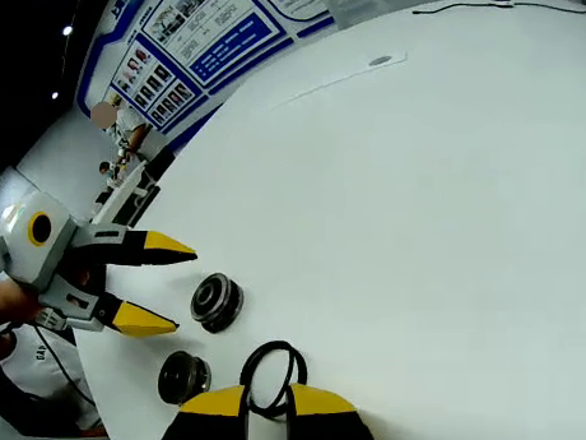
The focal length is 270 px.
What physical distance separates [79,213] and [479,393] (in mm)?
4596

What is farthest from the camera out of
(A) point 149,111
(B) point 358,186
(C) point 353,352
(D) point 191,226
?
(A) point 149,111

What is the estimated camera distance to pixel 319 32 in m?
1.753

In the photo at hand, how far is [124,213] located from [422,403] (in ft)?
7.631

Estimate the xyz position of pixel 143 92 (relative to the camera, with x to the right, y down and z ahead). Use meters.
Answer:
(-1.779, -1.664, 2.712)

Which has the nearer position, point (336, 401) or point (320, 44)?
point (336, 401)

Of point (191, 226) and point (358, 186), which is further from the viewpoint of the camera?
point (191, 226)

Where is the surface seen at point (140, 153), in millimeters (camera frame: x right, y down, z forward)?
(-1389, -667, 2182)

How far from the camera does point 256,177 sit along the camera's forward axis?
0.322 m

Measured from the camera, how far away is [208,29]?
1.904m

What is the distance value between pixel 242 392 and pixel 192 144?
82.1 centimetres

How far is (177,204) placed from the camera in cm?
45.9

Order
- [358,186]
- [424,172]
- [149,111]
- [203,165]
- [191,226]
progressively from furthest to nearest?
[149,111] → [203,165] → [191,226] → [358,186] → [424,172]

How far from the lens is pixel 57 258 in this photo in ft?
0.537

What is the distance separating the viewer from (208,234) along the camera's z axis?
0.303m

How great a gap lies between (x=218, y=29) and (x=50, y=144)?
3387 millimetres

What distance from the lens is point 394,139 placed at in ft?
0.717

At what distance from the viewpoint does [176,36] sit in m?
1.986

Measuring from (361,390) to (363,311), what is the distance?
0.042m

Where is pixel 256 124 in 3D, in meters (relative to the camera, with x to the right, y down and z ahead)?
(-0.065, -0.184, 0.490)

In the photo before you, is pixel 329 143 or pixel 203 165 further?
pixel 203 165

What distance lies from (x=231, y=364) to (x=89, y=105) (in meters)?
4.698

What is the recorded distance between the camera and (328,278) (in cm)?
16.4
